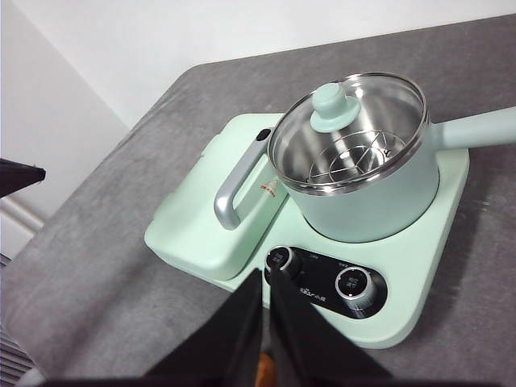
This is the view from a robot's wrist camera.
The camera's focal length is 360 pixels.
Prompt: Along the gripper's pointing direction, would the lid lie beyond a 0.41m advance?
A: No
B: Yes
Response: A

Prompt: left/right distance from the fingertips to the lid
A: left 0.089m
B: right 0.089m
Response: B

